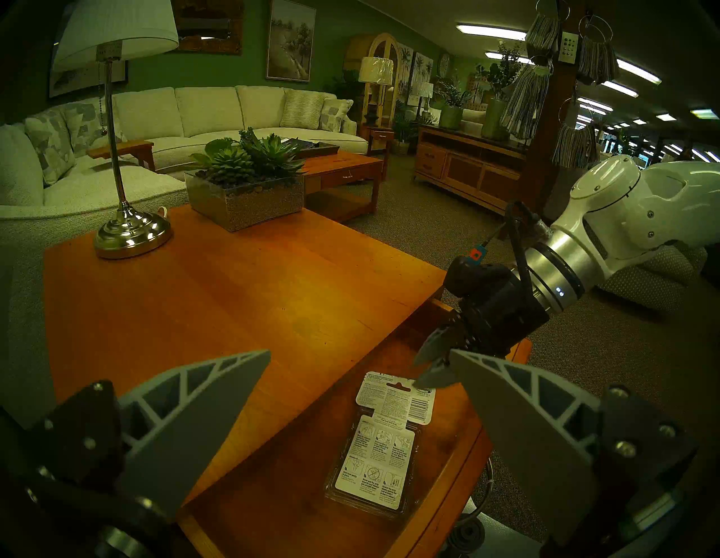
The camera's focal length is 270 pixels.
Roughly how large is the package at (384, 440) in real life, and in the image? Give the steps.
Real size ≈ 16.8 cm
Edges: (362, 508), (405, 378)
Size in pixels = √((405 - 362)² + (508 - 378)²) = 137 px
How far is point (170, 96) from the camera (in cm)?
206.3
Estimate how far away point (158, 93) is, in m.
1.980
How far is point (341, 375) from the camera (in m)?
0.294
